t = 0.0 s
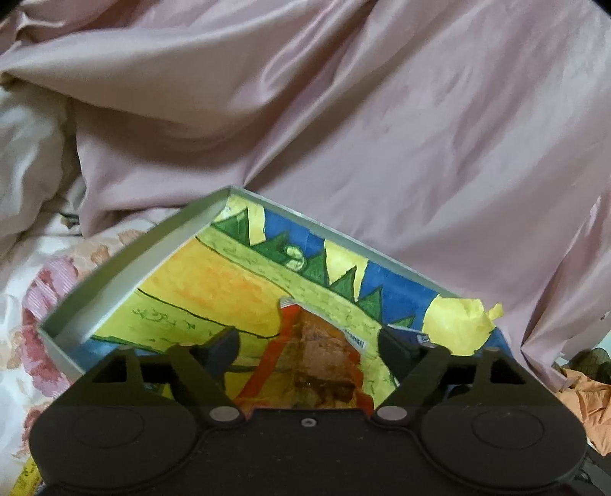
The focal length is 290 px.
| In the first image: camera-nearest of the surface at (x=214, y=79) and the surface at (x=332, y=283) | the surface at (x=214, y=79) |
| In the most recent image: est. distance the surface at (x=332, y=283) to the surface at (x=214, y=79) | 219 millimetres |
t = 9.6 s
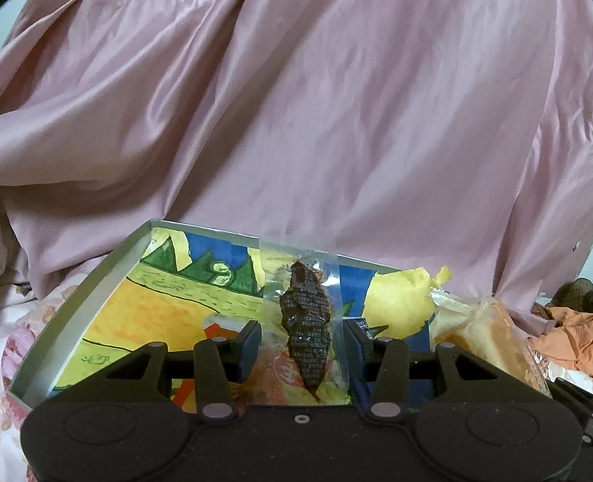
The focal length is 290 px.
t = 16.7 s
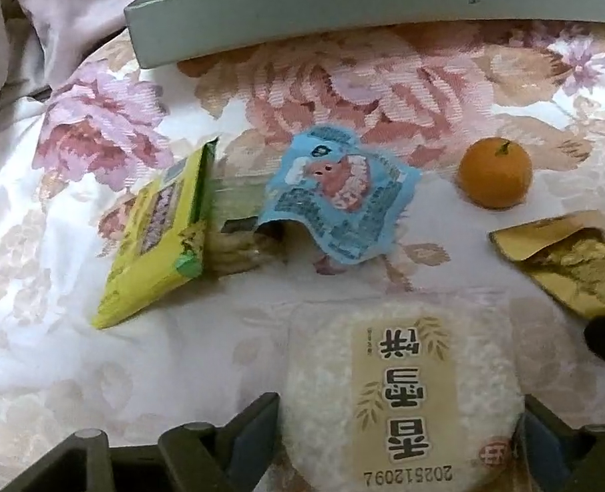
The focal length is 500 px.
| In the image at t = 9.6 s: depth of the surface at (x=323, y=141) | 374 millimetres |
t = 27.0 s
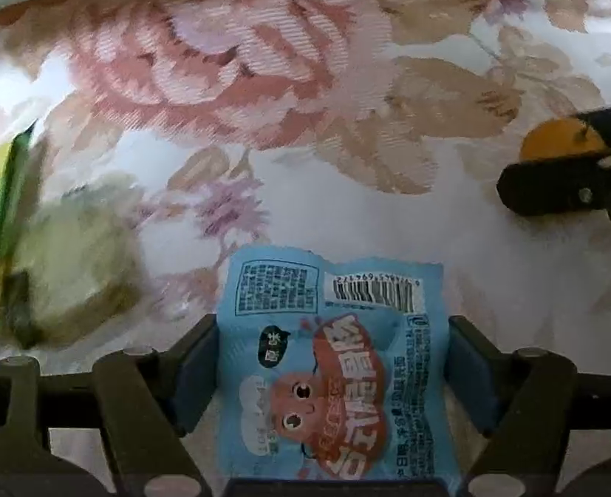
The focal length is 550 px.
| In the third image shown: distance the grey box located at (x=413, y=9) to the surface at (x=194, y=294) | 177 millimetres |
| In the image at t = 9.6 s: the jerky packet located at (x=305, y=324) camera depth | 134 millimetres |
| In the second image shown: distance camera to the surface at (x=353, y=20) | 318 millimetres |
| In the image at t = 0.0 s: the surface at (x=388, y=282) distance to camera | 312 millimetres |
